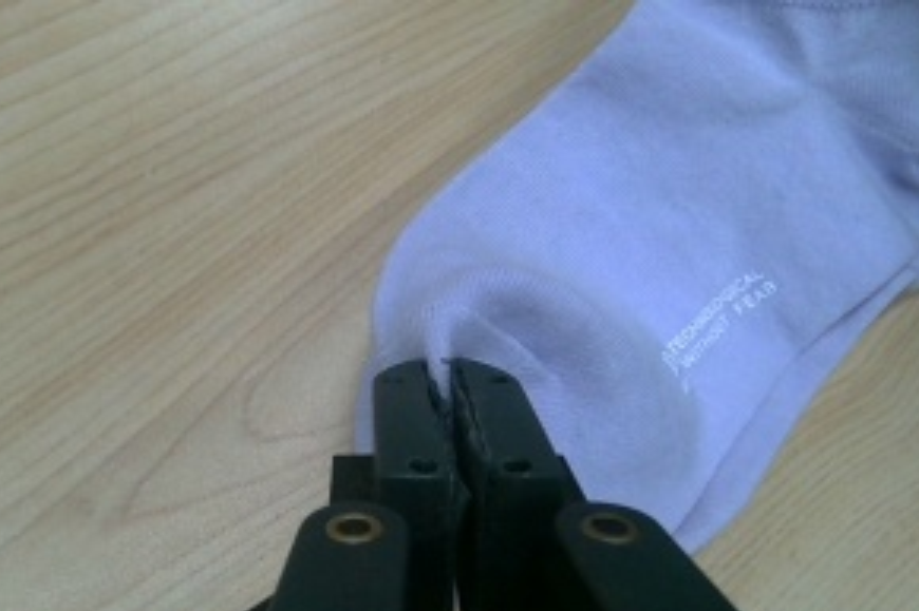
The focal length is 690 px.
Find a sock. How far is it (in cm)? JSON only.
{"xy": [660, 261], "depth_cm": 15.1}
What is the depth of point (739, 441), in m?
0.144
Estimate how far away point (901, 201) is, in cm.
16.8
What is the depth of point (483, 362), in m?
0.117
